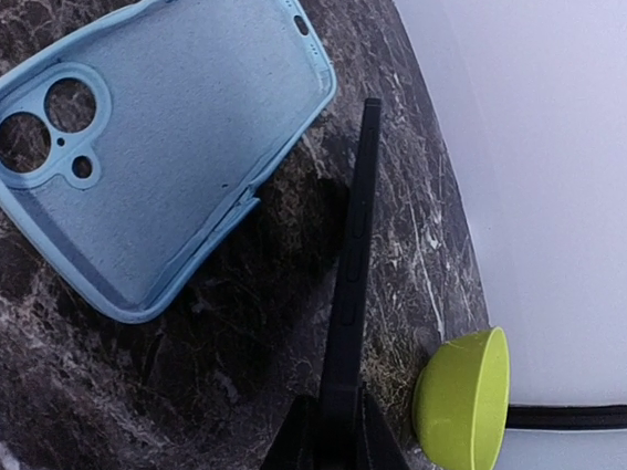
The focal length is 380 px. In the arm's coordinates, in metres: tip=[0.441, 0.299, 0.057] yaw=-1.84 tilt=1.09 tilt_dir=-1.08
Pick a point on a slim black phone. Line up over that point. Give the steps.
Slim black phone: pixel (354, 272)
Where the gripper would land: (225, 383)
Offset right in the image ≈ 0.003 m
Offset up in the image ≈ 0.038 m
Image right, in the arm's axes = (cos(yaw), sin(yaw)) = (cos(-1.84), sin(-1.84)) = (-0.266, -0.964)
Image up, in the arm's axes = (-sin(yaw), cos(yaw)) = (0.964, -0.266)
Move = offset right × image right + offset up × image up = 0.003 × (-0.266, -0.964) + 0.038 × (0.964, -0.266) = (0.036, -0.013) m
Target = tip + move = (0.441, 0.299) + (0.036, -0.013) = (0.477, 0.286) m
Length of the move = √(0.036² + (-0.013)²) = 0.038 m
Lined up to begin with (within 0.02 m)? 0.038 ≥ 0.02, so no
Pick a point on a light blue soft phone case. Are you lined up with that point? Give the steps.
Light blue soft phone case: pixel (155, 139)
Where the gripper would land: (225, 383)
Offset right in the image ≈ -0.035 m
Offset up in the image ≈ 0.078 m
Image right, in the arm's axes = (cos(yaw), sin(yaw)) = (cos(-1.84), sin(-1.84)) = (-0.266, -0.964)
Image up, in the arm's axes = (-sin(yaw), cos(yaw)) = (0.964, -0.266)
Move = offset right × image right + offset up × image up = -0.035 × (-0.266, -0.964) + 0.078 × (0.964, -0.266) = (0.085, 0.013) m
Target = tip + move = (0.441, 0.299) + (0.085, 0.013) = (0.526, 0.312) m
Length of the move = √(0.085² + 0.013²) = 0.086 m
Lined up (within 0.02 m)? 0.086 ≥ 0.02, so no
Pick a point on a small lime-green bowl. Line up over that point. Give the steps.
Small lime-green bowl: pixel (467, 405)
Where the gripper would land: (225, 383)
Offset right in the image ≈ 0.130 m
Offset up in the image ≈ -0.034 m
Image right, in the arm's axes = (cos(yaw), sin(yaw)) = (cos(-1.84), sin(-1.84)) = (-0.266, -0.964)
Image up, in the arm's axes = (-sin(yaw), cos(yaw)) = (0.964, -0.266)
Move = offset right × image right + offset up × image up = 0.130 × (-0.266, -0.964) + (-0.034) × (0.964, -0.266) = (-0.067, -0.116) m
Target = tip + move = (0.441, 0.299) + (-0.067, -0.116) = (0.374, 0.183) m
Length of the move = √((-0.067)² + (-0.116)²) = 0.134 m
Lined up to begin with (within 0.02 m)? 0.134 ≥ 0.02, so no
